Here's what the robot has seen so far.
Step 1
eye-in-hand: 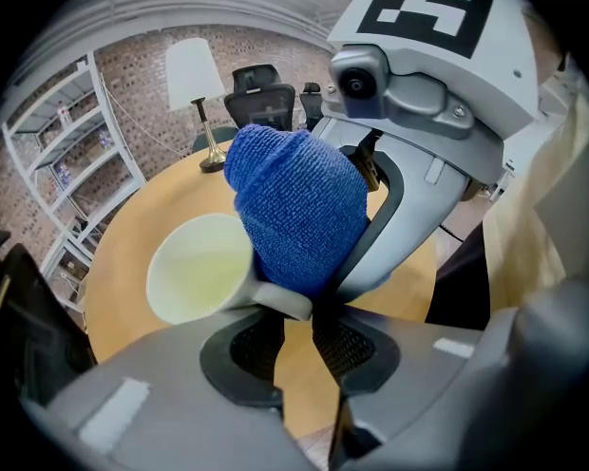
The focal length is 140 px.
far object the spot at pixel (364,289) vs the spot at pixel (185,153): spot at pixel (185,153)
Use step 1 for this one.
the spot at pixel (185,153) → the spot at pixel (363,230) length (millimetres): 2419
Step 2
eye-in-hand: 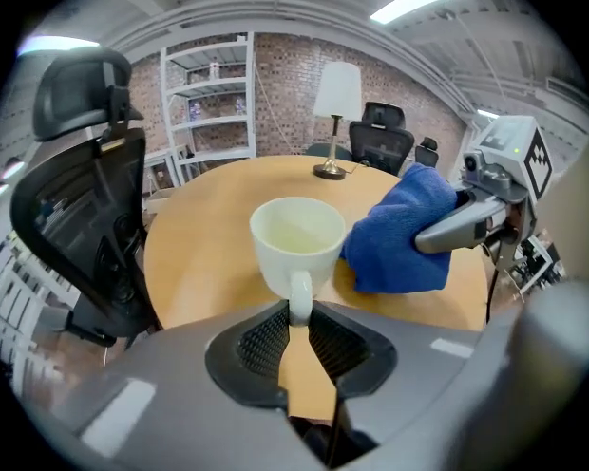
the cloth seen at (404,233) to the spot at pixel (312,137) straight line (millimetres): 2408
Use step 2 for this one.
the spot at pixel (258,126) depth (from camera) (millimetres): 1742
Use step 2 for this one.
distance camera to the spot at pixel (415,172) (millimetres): 130
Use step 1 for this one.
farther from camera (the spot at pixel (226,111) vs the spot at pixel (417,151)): spot at pixel (226,111)
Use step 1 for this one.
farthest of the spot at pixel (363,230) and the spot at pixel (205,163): spot at pixel (205,163)
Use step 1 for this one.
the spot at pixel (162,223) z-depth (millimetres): 251
